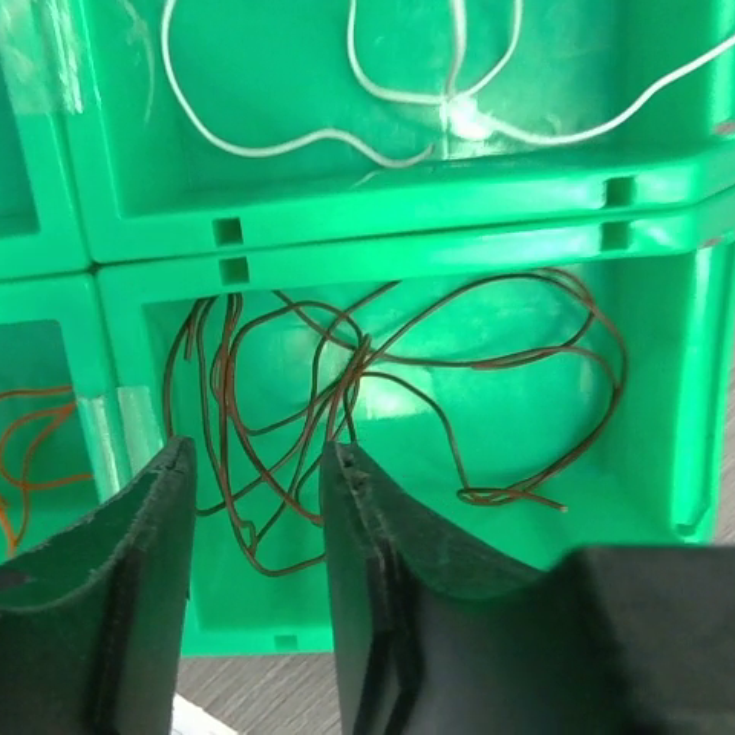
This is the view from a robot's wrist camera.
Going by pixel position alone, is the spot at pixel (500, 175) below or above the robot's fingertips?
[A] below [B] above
B
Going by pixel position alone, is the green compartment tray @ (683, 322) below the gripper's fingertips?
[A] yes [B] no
B
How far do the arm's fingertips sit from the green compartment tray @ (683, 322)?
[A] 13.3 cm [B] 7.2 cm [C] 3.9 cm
A
